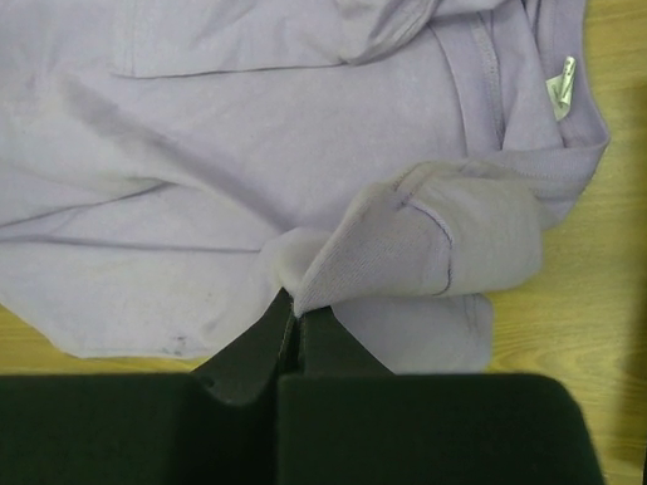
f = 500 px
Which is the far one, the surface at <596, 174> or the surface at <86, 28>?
The surface at <86, 28>

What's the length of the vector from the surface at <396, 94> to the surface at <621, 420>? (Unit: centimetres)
23.3 cm

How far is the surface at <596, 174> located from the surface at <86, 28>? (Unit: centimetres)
37.7 cm

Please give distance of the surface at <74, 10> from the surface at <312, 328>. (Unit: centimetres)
39.1 cm

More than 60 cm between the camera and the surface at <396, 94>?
No

